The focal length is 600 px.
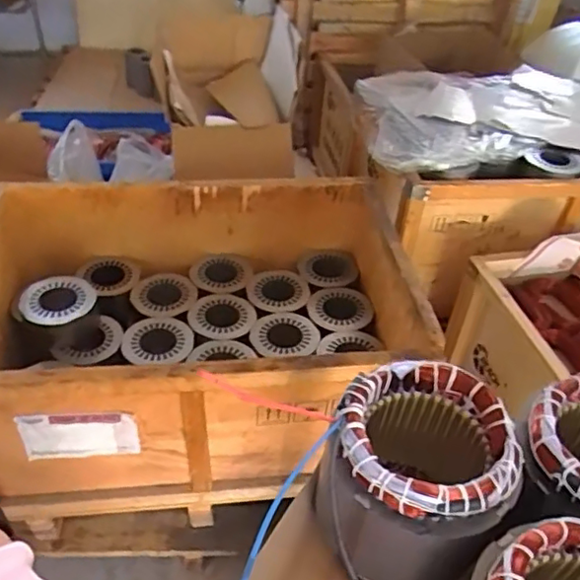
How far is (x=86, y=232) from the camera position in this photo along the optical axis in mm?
1295

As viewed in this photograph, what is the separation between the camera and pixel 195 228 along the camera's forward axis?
1.389m

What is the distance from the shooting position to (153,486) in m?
1.142

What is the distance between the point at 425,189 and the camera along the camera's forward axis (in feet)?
4.440

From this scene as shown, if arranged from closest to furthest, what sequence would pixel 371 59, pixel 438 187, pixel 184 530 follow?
1. pixel 184 530
2. pixel 438 187
3. pixel 371 59

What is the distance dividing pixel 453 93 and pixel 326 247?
1.893 ft

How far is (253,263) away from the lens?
1.457 metres

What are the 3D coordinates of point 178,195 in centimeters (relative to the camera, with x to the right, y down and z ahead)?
(-24.6, -20.5, 132.0)

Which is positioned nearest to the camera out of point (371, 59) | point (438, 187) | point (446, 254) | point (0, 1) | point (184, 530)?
point (184, 530)

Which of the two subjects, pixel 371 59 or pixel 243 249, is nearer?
pixel 243 249

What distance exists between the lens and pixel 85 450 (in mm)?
1047

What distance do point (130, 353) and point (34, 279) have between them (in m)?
0.272

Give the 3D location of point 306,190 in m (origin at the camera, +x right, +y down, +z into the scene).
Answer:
(0.036, -0.220, 1.351)

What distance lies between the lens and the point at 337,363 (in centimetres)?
95.8

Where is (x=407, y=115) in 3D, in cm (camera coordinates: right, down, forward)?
(28.8, -42.4, 149.6)

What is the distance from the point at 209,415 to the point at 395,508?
643mm

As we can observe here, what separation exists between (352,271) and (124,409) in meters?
0.652

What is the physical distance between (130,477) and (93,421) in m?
0.182

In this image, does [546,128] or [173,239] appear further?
[546,128]

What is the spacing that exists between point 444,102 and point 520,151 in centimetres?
25.1

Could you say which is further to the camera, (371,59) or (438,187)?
(371,59)

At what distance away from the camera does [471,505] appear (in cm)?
41.9

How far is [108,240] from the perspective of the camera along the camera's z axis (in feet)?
4.353
